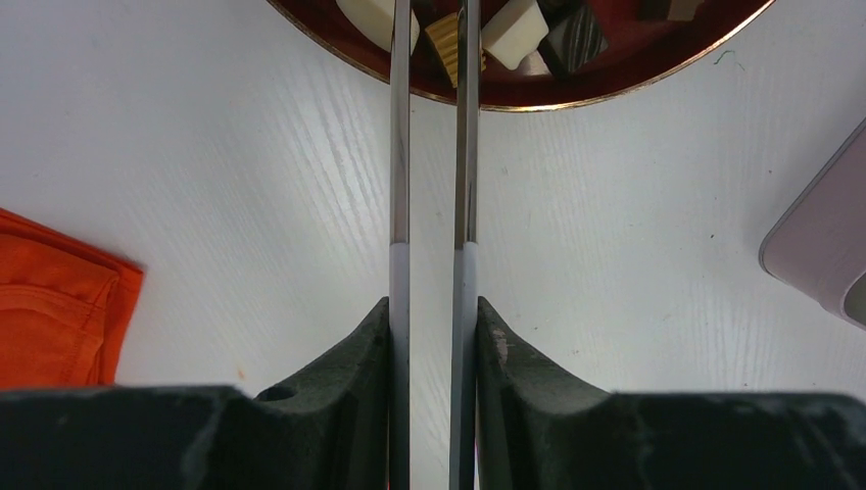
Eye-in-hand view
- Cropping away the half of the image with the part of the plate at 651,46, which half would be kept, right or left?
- Left.
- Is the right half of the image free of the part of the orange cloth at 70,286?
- Yes.
